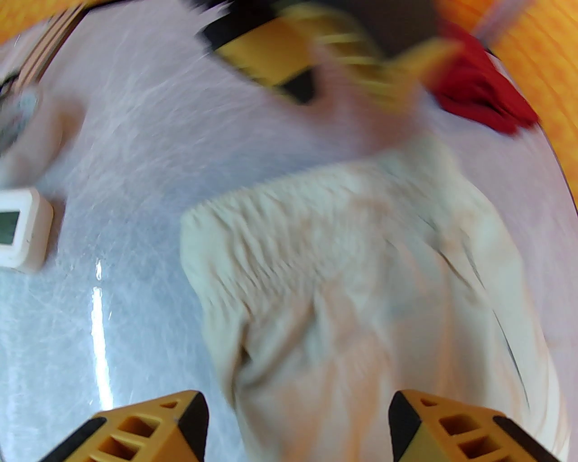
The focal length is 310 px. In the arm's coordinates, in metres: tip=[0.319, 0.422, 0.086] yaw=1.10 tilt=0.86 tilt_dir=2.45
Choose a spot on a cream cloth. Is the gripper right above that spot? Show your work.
Cream cloth: pixel (346, 284)
Spot straight below the gripper: (263, 379)
Offset right in the image ≈ 0.049 m
Offset up in the image ≈ 0.055 m
Image right, in the arm's axes = (cos(yaw), sin(yaw)) = (cos(1.10), sin(1.10)) = (0.454, 0.891)
Image up, in the arm's axes = (-sin(yaw), cos(yaw)) = (-0.891, 0.454)
Move = offset right * image right + offset up * image up = 0.049 * (0.454, 0.891) + 0.055 * (-0.891, 0.454) = (-0.027, 0.069) m
Goal = tip + move = (0.319, 0.422) + (-0.027, 0.069) = (0.292, 0.491) m
Distance to move = sqrt((-0.027)^2 + 0.069^2) = 0.074 m
Lined up (within 0.02 m)? 0.074 >= 0.02, so no
